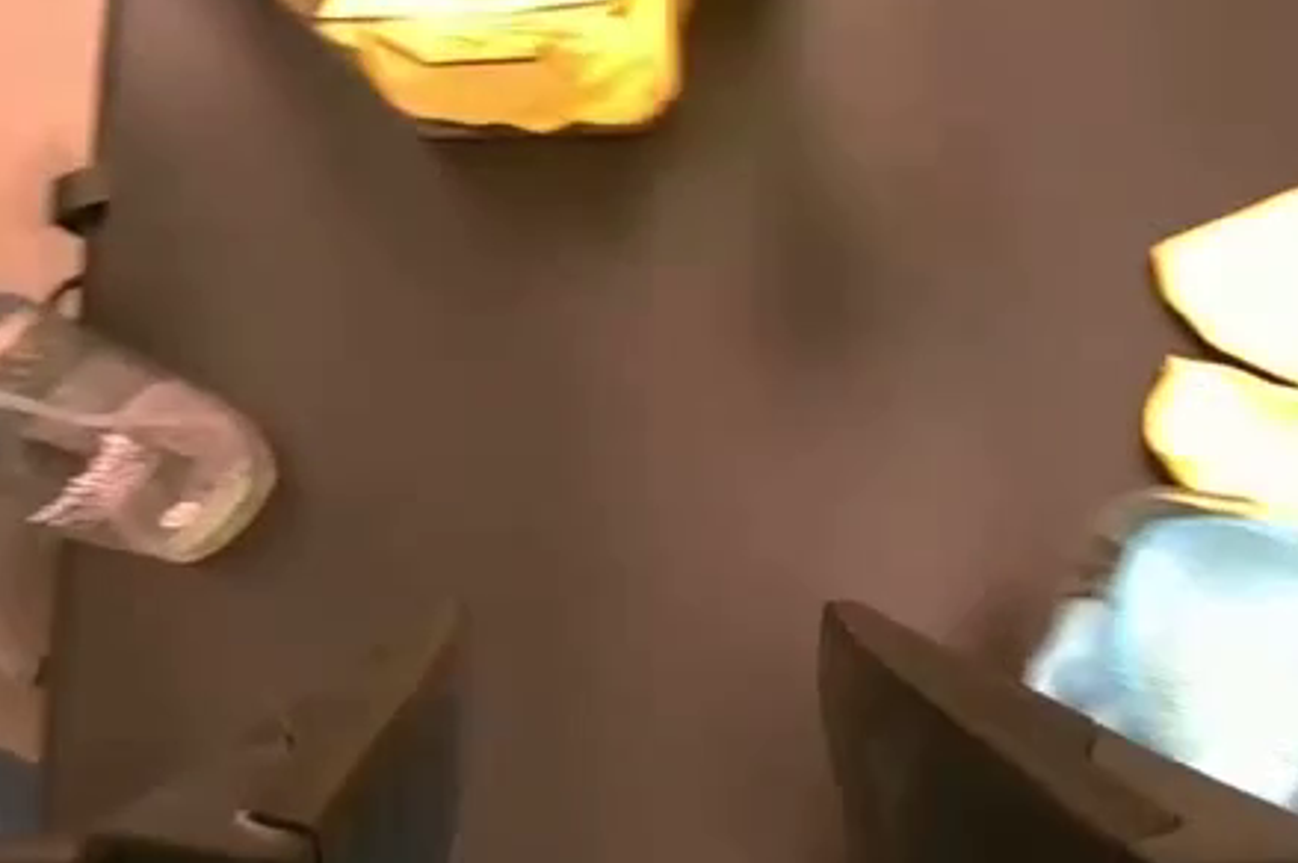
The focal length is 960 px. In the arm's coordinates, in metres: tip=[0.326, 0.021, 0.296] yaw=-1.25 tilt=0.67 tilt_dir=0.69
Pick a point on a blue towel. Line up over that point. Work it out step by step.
Blue towel: pixel (1269, 675)
Where the gripper would land: (794, 703)
Gap right in the picture ≈ 0.131 m
Gap up in the picture ≈ 0.003 m
Picture right, in the arm's axes = (cos(yaw), sin(yaw)) = (cos(-1.25), sin(-1.25)) = (0.315, -0.949)
Picture up, in the arm's axes = (-sin(yaw), cos(yaw)) = (0.949, 0.315)
Move = gap right · picture right + gap up · picture up = 0.131 · (0.315, -0.949) + 0.003 · (0.949, 0.315) = (0.044, -0.123) m
Target = tip + move = (0.326, 0.021) + (0.044, -0.123) = (0.370, -0.102) m
Distance to move = √(0.044² + (-0.123)²) = 0.131 m
Lined up before moving (within 0.02 m)? 0.131 ≥ 0.02, so no
